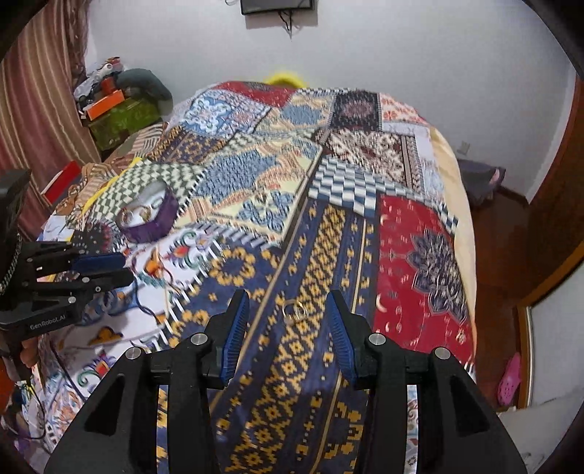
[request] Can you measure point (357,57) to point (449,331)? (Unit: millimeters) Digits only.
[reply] 1342
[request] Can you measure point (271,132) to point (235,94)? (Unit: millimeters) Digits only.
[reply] 214
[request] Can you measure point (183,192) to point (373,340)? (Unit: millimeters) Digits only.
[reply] 329
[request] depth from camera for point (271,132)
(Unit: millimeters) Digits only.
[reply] 505
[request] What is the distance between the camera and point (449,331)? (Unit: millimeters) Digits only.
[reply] 147
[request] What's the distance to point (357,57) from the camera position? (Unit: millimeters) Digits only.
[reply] 885
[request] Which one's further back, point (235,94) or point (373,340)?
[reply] point (235,94)
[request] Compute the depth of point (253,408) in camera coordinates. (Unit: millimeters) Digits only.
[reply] 113
